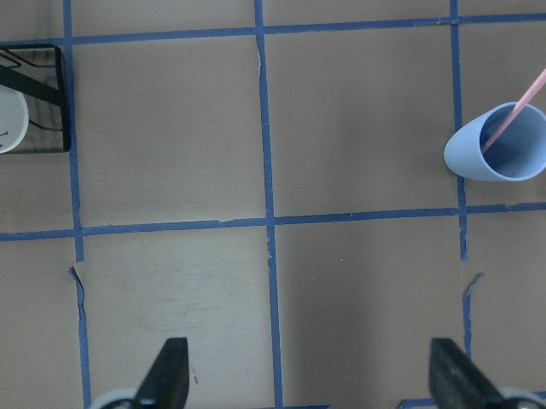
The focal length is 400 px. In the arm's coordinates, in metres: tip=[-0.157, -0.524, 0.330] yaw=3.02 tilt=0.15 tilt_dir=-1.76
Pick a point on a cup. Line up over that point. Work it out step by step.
Cup: at (516, 158)
Going straight down, the gripper lands at: (285, 262)
Offset right in the image: about 0.257 m
Offset up in the image: about 0.117 m
Image right, in the arm's axes = (cos(yaw), sin(yaw)) = (cos(3.02), sin(3.02)) = (-0.993, 0.121)
Image up, in the arm's axes = (-sin(yaw), cos(yaw)) = (-0.121, -0.993)
Move = offset right * image right + offset up * image up = 0.257 * (-0.993, 0.121) + 0.117 * (-0.121, -0.993) = (-0.269, -0.085) m
New position = tip + move = (-0.157, -0.524) + (-0.269, -0.085) = (-0.426, -0.609) m
Distance to move = sqrt((-0.269)^2 + (-0.085)^2) = 0.282 m
Lined up before moving (within 0.02 m)? 0.282 >= 0.02, so no
